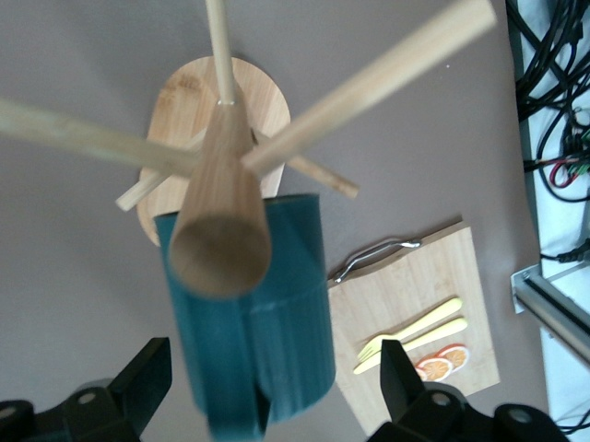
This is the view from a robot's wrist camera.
[request] Check whether the cup at pixel column 277, row 305 sits less than 90 mm away from the jaw tips. Yes or no?
[reply] Yes.
